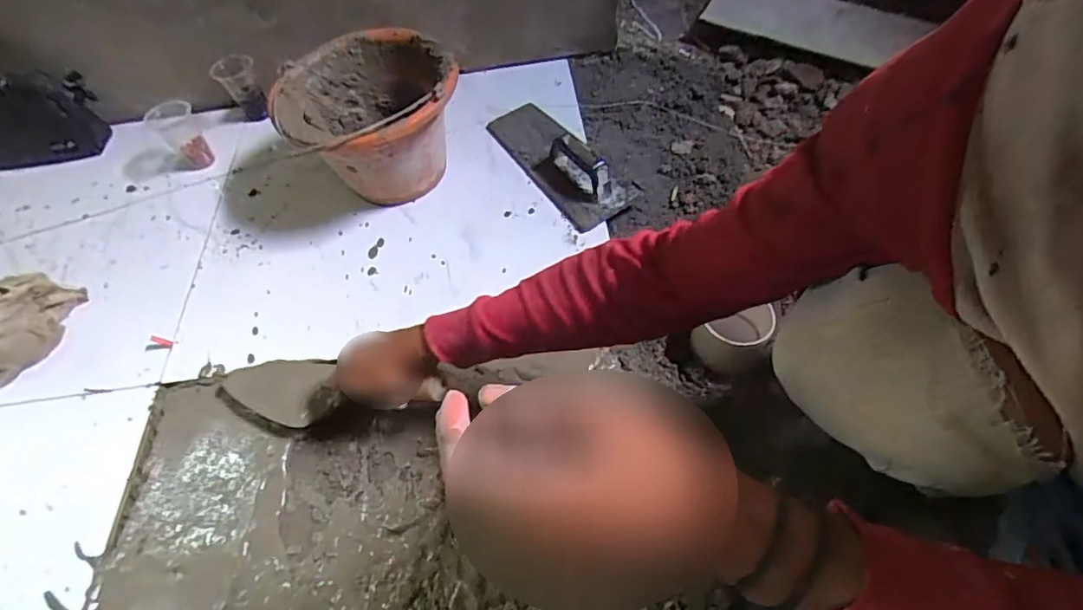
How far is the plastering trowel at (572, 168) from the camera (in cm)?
80.8
